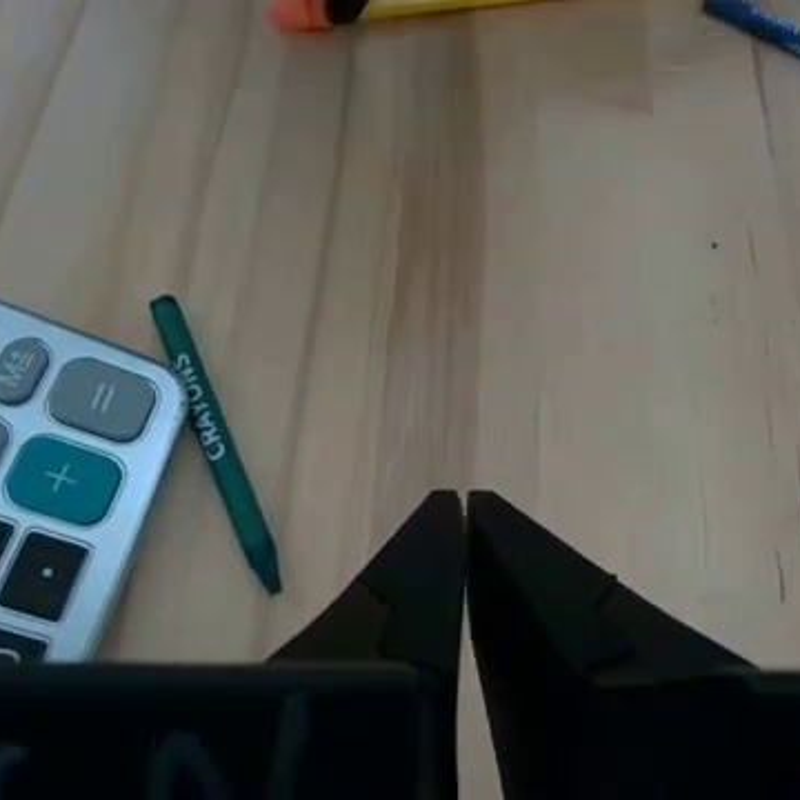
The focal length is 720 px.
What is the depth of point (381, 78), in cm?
25.6
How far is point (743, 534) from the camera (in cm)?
20.9
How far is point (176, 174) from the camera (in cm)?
22.6
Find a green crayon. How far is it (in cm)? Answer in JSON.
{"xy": [216, 441], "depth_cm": 18.7}
